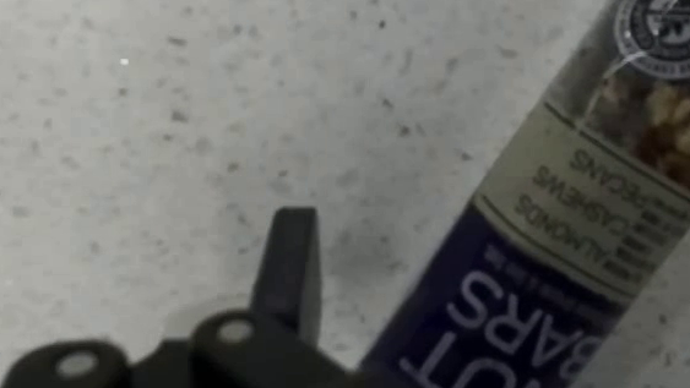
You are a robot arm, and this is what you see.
Q1. How far away does pixel (x=565, y=290) sit from the point where this was shot? Answer in cm. Reply in plain English.
A1. Along the camera's viewing axis, pixel (x=565, y=290) is 14.7 centimetres out.

Q2. Estimate how far from the lens pixel (x=16, y=167) is. Answer in cm. Reply in plain English.
A2. Measured from the camera, pixel (x=16, y=167) is 16.2 centimetres away.

Q3. distance between pixel (x=338, y=165) and pixel (x=565, y=290)? Answer in cm. Reply in plain English.
A3. The real-world distance between pixel (x=338, y=165) and pixel (x=565, y=290) is approximately 4.7 centimetres.

Q4. Please tell me the depth of pixel (x=110, y=113) as seen from the camera. Answer in cm. Reply in plain English.
A4. The camera sees pixel (x=110, y=113) at a depth of 15.9 centimetres.

Q5. Looking at this photo, what's the depth of pixel (x=338, y=165)? Answer in cm. Reply in plain English.
A5. From the lens, pixel (x=338, y=165) is about 16.6 centimetres away.

Q6. Give the 3D distance separating pixel (x=512, y=71) and pixel (x=38, y=138). Answer in cm. Reply in plain English.
A6. The vector from pixel (x=512, y=71) to pixel (x=38, y=138) has a length of 8.5 centimetres.

Q7. Depth of pixel (x=512, y=71) from the viewer? Answer in cm. Reply in plain English.
A7. The depth of pixel (x=512, y=71) is 16.0 centimetres.

Q8. Estimate the distance between the camera and pixel (x=38, y=138). Answer in cm. Reply in plain English.
A8. The distance from the camera to pixel (x=38, y=138) is 16.0 centimetres.

